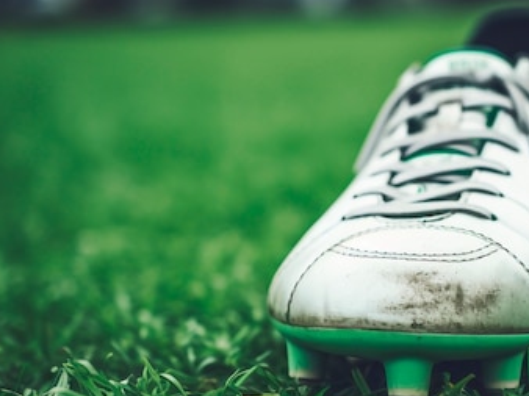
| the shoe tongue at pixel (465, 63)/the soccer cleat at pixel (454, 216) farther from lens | The shoe tongue. |
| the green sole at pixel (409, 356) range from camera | 14.9 in. |
